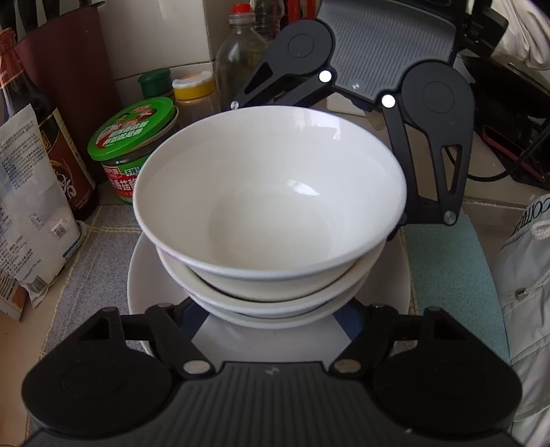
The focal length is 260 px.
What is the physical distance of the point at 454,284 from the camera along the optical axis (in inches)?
7.08

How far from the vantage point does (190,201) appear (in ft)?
0.401

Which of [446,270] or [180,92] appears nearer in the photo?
[446,270]

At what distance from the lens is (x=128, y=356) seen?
57 millimetres

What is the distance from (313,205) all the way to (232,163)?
5.0 centimetres

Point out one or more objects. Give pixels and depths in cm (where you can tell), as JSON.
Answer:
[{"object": "white plate", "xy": [144, 295], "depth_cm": 14.4}, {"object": "green-lidded jar", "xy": [134, 151], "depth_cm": 20.0}, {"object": "dark sauce bottle", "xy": [41, 113]}, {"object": "teal cloth", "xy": [453, 275], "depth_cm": 18.5}, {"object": "white bag", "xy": [24, 213]}]

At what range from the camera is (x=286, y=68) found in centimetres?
13.3

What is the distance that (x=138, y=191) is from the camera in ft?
0.297

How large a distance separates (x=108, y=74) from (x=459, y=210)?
0.377 meters

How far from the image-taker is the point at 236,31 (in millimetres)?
214

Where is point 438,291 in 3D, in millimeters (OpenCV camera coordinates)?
(139, 50, 178)

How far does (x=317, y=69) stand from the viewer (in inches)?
4.91

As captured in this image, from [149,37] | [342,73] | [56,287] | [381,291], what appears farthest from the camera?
[149,37]

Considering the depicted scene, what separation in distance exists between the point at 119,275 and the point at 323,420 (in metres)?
0.211

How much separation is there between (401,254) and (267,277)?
0.122 metres

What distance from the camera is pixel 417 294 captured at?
0.179 metres

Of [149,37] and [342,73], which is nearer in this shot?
[342,73]

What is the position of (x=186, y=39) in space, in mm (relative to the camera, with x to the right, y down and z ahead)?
(-103, -230, 231)
